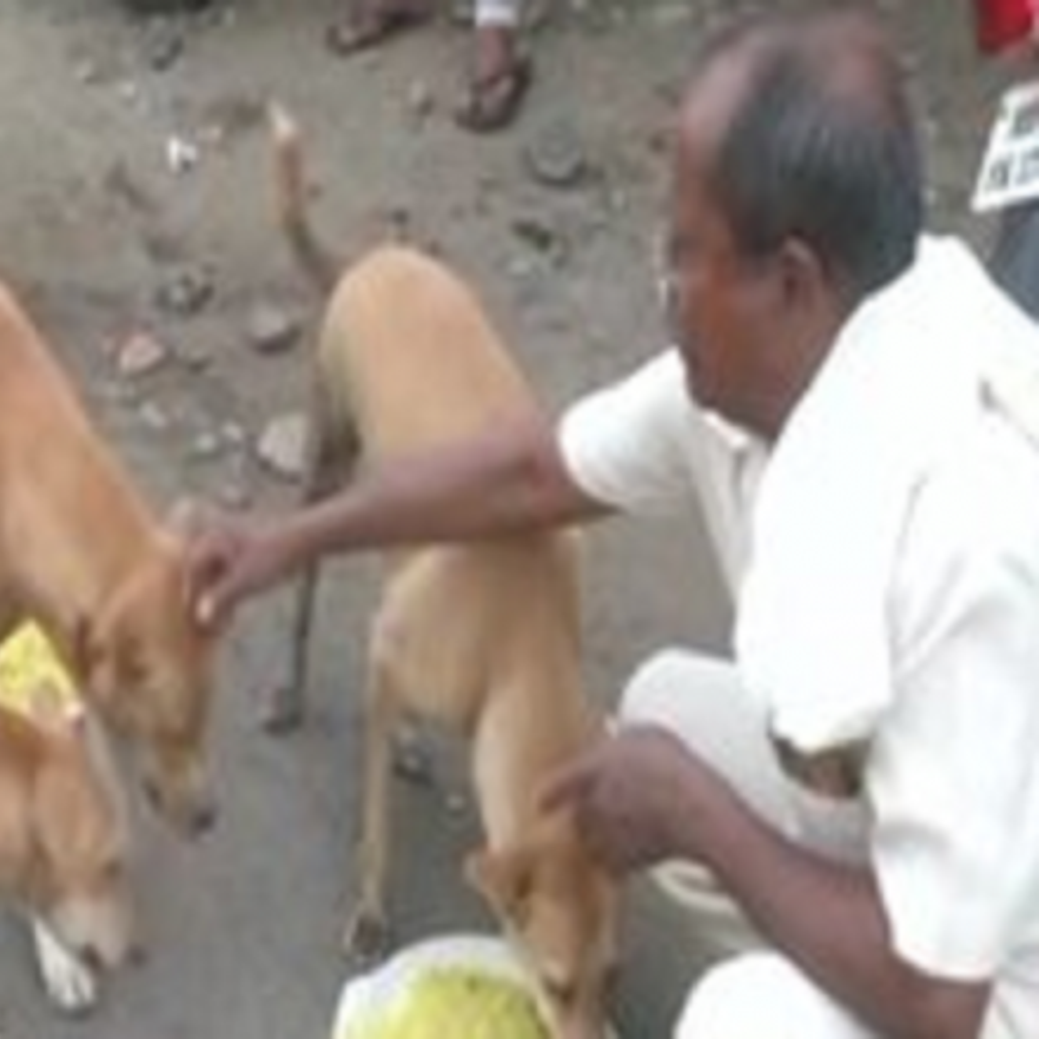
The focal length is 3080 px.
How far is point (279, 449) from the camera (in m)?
5.312
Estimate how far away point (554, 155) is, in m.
6.043
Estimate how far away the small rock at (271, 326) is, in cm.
559.8
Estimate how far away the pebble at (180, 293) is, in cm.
573.4
